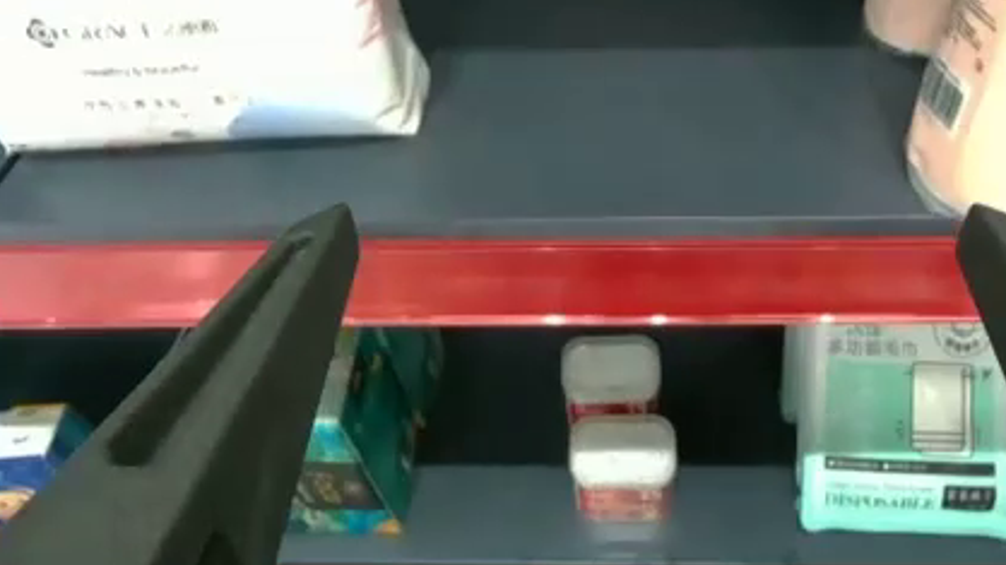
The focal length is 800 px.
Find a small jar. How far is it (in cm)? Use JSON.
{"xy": [622, 443], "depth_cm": 61.1}
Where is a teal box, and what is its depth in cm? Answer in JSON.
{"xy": [354, 474], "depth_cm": 55.7}
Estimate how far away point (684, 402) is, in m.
0.718
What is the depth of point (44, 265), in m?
0.335
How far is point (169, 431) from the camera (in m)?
0.087
